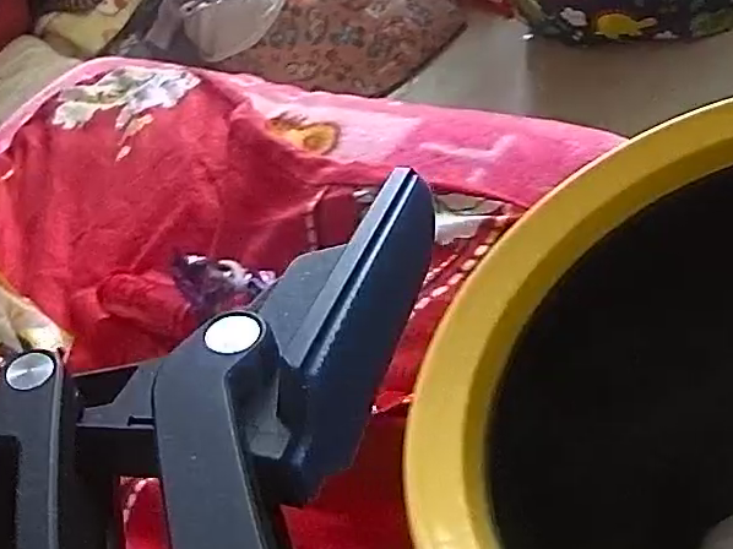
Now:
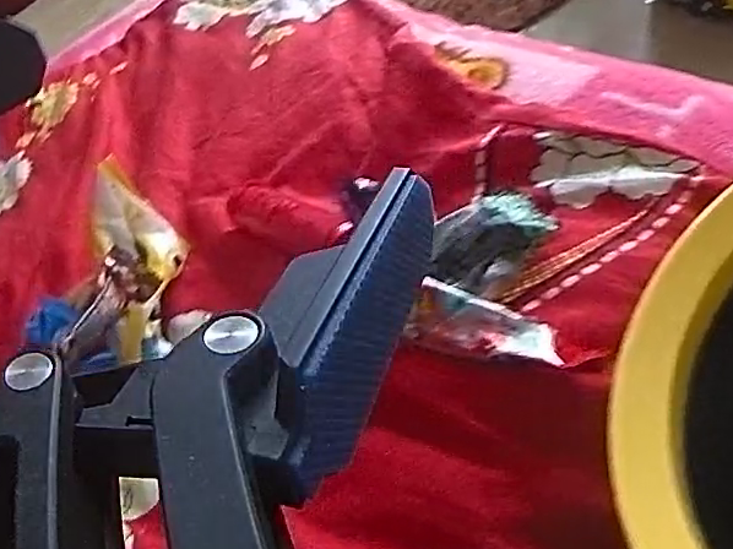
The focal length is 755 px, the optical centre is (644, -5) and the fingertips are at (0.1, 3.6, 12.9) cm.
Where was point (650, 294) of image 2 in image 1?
[440, 336]
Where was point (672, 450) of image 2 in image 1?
[472, 489]
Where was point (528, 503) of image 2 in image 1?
[367, 546]
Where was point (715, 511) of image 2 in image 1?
[534, 547]
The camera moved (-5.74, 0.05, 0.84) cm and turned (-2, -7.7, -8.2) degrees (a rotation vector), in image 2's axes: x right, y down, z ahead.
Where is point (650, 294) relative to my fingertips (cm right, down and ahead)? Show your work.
In image 1: (440, 336)
Lens distortion: too large to triangulate
Depth ≈ 24.7 cm
Right of the camera ≈ 0.2 cm
Down from the camera ≈ 10.4 cm
Offset = (right, down, depth) - fingertips = (0.2, 10.4, 24.7) - (0.1, 3.6, 12.9) = (0.1, 6.8, 11.8) cm
Between the fingers? no
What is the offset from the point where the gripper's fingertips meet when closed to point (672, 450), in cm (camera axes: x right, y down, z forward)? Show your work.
In image 1: (472, 489)
Lens distortion: too large to triangulate
Depth ≈ 19.7 cm
Right of the camera ≈ 0.8 cm
Down from the camera ≈ 13.7 cm
Offset = (right, down, depth) - fingertips = (0.8, 13.7, 19.7) - (0.1, 3.6, 12.9) = (0.7, 10.1, 6.8) cm
Between the fingers? no
